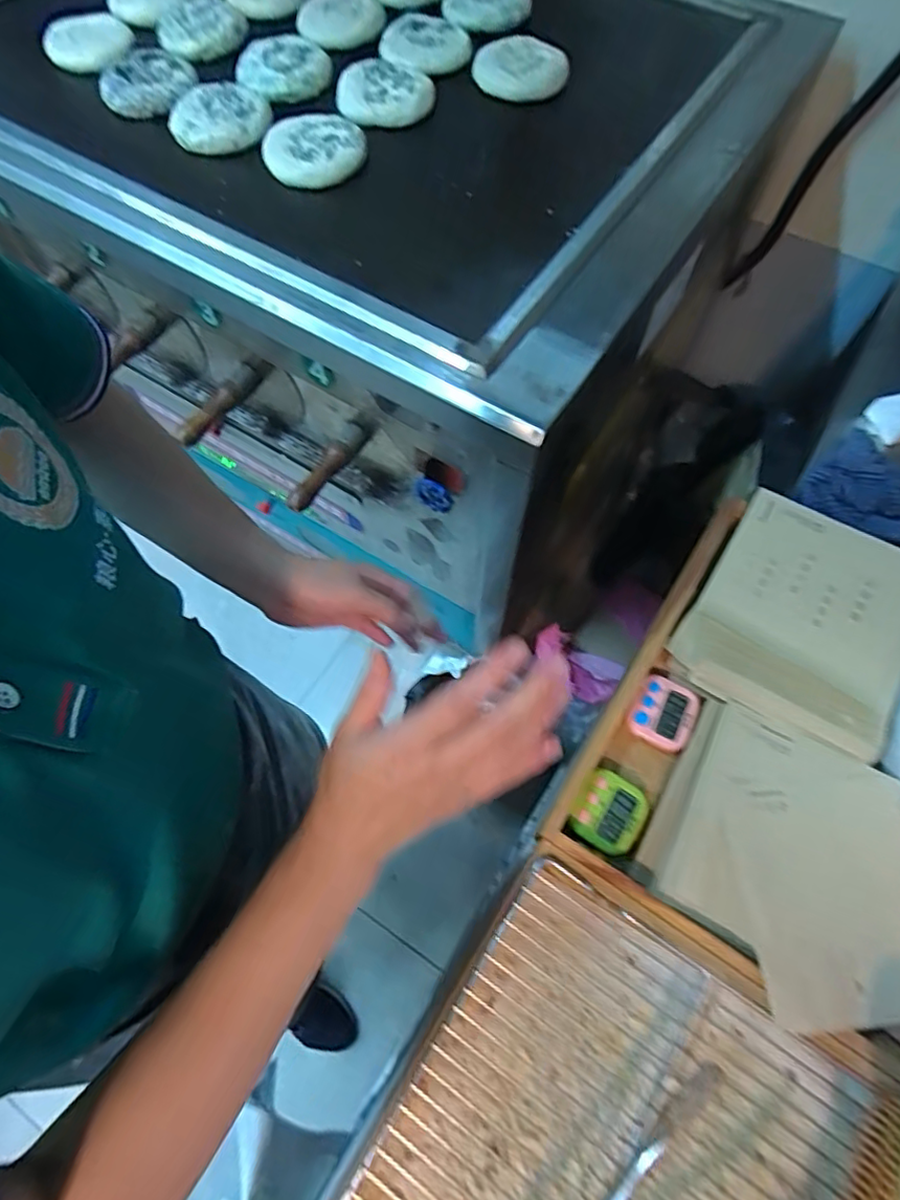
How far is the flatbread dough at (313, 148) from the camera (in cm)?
75.8
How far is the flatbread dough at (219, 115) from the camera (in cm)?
78.1
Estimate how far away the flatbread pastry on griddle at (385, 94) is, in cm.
80.3
